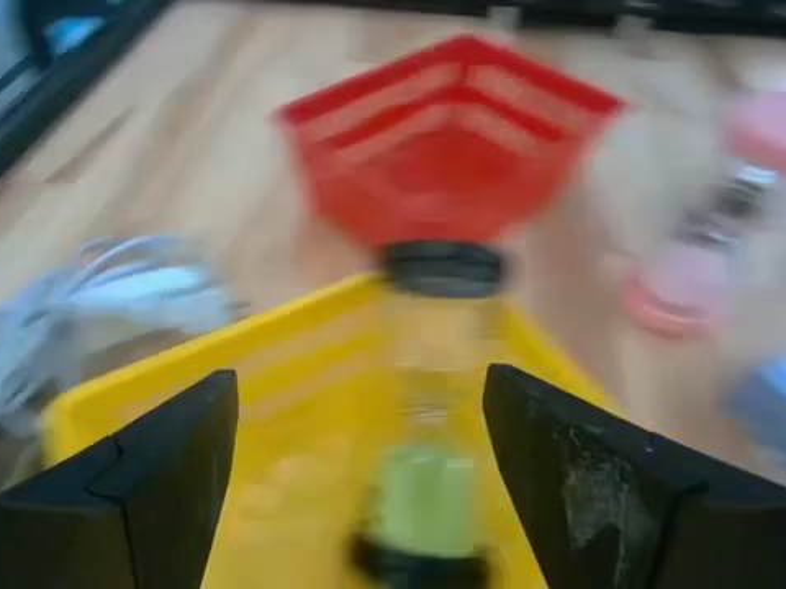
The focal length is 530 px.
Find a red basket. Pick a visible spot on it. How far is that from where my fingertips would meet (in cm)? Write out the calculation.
Where the fingertips would meet: pixel (368, 392), depth: about 11.0 cm
Red basket: pixel (438, 141), depth: about 34.6 cm
Ahead = object depth - fingertip depth = 34.6 - 11.0 = 23.6 cm
Right of the fingertips: about 6.7 cm
Down from the fingertips: about -12.2 cm
Total distance = sqrt(ahead^2 + right^2 + down^2) = sqrt(23.6^2 + 6.7^2 + (-12.2)^2) = 27.4 cm
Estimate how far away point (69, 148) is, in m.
0.351
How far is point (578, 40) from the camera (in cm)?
44.5
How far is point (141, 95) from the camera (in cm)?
39.3
